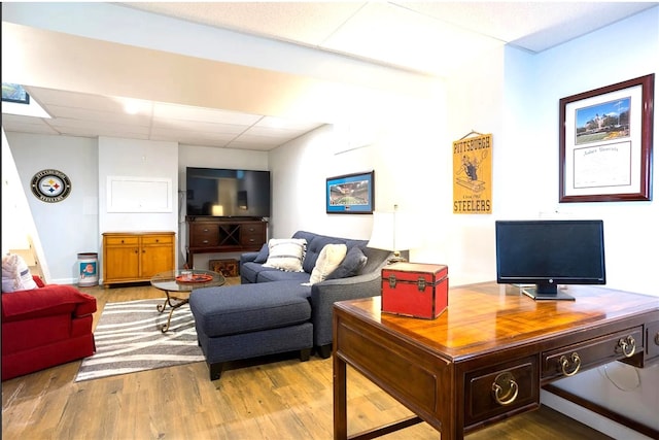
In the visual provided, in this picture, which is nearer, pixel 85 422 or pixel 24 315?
pixel 85 422

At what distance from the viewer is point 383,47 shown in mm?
2471

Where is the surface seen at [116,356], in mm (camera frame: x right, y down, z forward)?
(-1719, 1099, 3146)

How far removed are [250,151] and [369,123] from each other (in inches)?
135

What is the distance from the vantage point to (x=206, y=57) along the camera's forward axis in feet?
7.39

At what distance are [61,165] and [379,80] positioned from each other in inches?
208

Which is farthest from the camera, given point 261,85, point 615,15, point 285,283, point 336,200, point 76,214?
point 76,214

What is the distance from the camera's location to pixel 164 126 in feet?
16.6

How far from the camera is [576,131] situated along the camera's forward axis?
2.32 meters

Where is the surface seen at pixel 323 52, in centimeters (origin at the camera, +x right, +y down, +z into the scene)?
(-4, -110, 256)

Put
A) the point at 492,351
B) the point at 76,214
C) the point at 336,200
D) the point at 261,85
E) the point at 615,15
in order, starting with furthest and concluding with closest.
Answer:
the point at 76,214, the point at 336,200, the point at 261,85, the point at 615,15, the point at 492,351

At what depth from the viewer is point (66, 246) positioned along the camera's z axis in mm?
5859

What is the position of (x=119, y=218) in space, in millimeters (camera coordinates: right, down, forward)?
(-3165, -16, 5879)

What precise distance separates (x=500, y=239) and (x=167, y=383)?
92.8 inches

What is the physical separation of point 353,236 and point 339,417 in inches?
107

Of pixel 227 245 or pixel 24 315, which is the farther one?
pixel 227 245

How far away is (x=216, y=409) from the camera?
2.37 meters

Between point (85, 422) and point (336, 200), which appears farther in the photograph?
point (336, 200)

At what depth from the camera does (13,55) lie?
2.21m

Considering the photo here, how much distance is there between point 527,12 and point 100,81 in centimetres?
263

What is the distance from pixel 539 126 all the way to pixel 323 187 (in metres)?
2.92

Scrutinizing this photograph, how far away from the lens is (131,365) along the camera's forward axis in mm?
2977

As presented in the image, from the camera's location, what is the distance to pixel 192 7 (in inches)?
81.0
